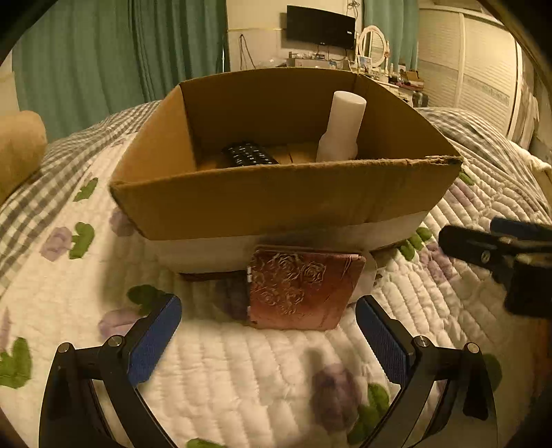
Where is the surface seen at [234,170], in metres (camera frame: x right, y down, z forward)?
(-0.013, -0.026, 0.080)

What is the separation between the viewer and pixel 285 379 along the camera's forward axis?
11.3 centimetres

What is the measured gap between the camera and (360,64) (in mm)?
1481

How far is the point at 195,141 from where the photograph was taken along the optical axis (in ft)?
0.783

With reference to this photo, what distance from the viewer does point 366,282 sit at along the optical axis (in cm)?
13.2

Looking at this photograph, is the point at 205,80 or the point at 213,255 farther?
the point at 205,80

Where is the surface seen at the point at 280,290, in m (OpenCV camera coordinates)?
(0.008, 0.032, 0.123)

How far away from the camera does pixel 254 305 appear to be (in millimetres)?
128

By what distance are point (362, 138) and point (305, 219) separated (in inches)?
7.56

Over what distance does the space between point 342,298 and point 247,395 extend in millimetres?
86

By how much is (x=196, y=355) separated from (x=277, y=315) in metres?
0.061

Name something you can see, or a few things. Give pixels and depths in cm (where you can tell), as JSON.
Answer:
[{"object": "tan cushion", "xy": [17, 152]}, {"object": "white bottle", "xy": [342, 128], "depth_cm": 17.8}, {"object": "black remote", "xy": [250, 155], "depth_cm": 20.5}, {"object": "open cardboard box", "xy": [276, 203], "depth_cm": 9.7}]

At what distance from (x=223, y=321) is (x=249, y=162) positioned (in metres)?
0.143

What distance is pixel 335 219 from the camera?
113 millimetres

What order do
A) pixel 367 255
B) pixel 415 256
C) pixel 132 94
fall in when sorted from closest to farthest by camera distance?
pixel 367 255 → pixel 415 256 → pixel 132 94

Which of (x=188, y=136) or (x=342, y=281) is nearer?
(x=342, y=281)

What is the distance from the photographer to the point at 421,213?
0.128m

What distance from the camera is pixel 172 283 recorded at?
15.6 cm
